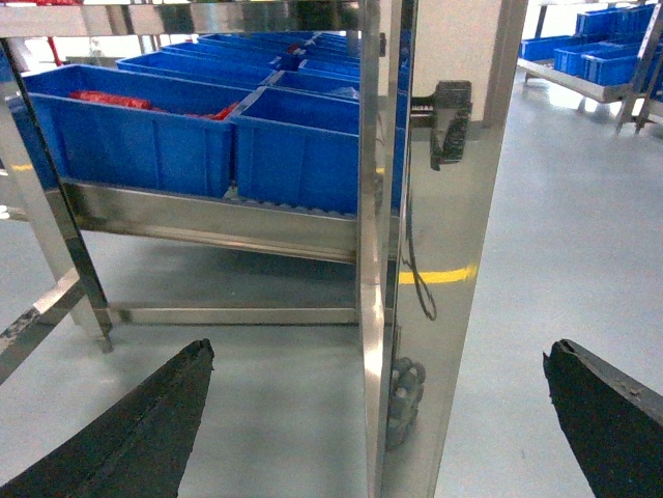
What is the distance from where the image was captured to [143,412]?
2.95 inches

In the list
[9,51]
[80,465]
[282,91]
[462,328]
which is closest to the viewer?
[80,465]

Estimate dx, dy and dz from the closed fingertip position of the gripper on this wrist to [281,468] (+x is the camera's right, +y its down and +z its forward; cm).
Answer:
(-10.6, 32.9, 57.6)

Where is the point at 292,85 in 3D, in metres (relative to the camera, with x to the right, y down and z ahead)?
(-0.163, -0.588, 1.412)

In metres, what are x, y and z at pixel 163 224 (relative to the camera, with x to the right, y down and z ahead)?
(-0.368, -0.066, 0.852)

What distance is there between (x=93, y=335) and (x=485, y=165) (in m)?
0.914

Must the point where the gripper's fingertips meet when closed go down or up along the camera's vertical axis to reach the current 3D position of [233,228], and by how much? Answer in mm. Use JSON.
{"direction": "up", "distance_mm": 80}

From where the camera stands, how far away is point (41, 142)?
69.6 cm

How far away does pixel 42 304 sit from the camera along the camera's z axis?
71.8cm

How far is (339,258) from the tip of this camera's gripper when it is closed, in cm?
78.6

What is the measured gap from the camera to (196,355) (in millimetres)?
94

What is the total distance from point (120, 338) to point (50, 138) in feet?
1.454

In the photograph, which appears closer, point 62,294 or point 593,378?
point 593,378

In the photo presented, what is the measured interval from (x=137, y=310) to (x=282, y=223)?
392 millimetres

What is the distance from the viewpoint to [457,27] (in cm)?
14.1

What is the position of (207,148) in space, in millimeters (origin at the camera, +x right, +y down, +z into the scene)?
(-263, -214, 816)

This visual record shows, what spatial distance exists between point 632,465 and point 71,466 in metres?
0.094

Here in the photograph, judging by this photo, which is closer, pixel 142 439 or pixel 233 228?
pixel 142 439

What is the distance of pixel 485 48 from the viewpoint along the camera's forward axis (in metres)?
0.144

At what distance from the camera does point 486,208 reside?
17.9 cm

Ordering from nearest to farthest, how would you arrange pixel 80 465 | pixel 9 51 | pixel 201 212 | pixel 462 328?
pixel 80 465 → pixel 462 328 → pixel 9 51 → pixel 201 212

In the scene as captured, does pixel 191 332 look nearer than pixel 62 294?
No

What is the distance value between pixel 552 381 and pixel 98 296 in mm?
929

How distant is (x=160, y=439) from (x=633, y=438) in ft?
0.285

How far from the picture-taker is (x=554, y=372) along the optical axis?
9.6 cm

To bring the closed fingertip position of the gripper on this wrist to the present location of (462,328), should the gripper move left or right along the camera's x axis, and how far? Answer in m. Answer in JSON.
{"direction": "right", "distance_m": 0.056}

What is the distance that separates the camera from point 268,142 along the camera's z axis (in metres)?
0.812
